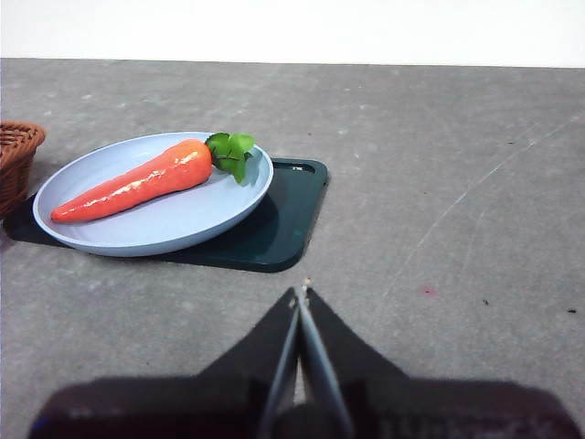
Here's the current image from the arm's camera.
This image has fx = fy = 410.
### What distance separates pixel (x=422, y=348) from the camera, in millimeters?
Roughly 248 millimeters from the viewpoint.

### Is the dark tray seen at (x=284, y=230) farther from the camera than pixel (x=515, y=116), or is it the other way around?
Pixel (x=515, y=116), by depth.

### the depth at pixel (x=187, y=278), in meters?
Depth: 0.306 meters.

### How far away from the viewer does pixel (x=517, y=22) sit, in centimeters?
Looks like 63.5 centimeters.

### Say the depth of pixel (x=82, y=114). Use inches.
It's roughly 22.9 inches from the lens.

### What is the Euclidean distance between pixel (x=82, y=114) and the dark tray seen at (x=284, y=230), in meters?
roughly 0.410 meters

